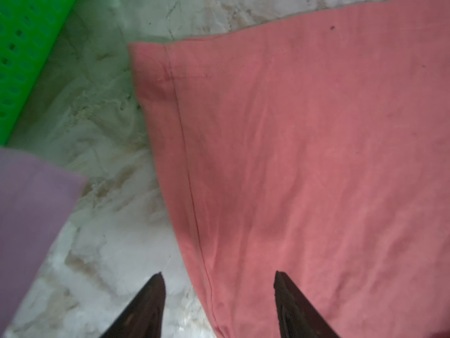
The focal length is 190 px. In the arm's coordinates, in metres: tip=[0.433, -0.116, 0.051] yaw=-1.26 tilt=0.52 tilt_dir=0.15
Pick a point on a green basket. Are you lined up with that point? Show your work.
Green basket: at (6, 32)
Going straight down, the gripper lands at: (214, 254)
Error right in the picture ≈ -0.105 m
Error up in the picture ≈ 0.118 m
Picture right, in the arm's axes = (cos(yaw), sin(yaw)) = (cos(-1.26), sin(-1.26)) = (0.306, -0.952)
Picture up, in the arm's axes = (-sin(yaw), cos(yaw)) = (0.952, 0.306)
Move = error right × picture right + error up × picture up = -0.105 × (0.306, -0.952) + 0.118 × (0.952, 0.306) = (0.080, 0.136) m
Goal = tip + move = (0.433, -0.116) + (0.080, 0.136) = (0.513, 0.020) m
Length of the move = √(0.080² + 0.136²) = 0.158 m
Lined up (within 0.02 m)? 0.158 ≥ 0.02, so no
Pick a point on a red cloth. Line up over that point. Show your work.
Red cloth: at (321, 121)
Going straight down, the gripper lands at: (214, 254)
Error right in the picture ≈ 0.079 m
Error up in the picture ≈ 0.089 m
Picture right, in the arm's axes = (cos(yaw), sin(yaw)) = (cos(-1.26), sin(-1.26)) = (0.306, -0.952)
Picture up, in the arm's axes = (-sin(yaw), cos(yaw)) = (0.952, 0.306)
Move = error right × picture right + error up × picture up = 0.079 × (0.306, -0.952) + 0.089 × (0.952, 0.306) = (0.109, -0.048) m
Goal = tip + move = (0.433, -0.116) + (0.109, -0.048) = (0.542, -0.164) m
Length of the move = √(0.109² + (-0.048)²) = 0.119 m
Lined up before the move (within 0.02 m)? 0.119 ≥ 0.02, so no
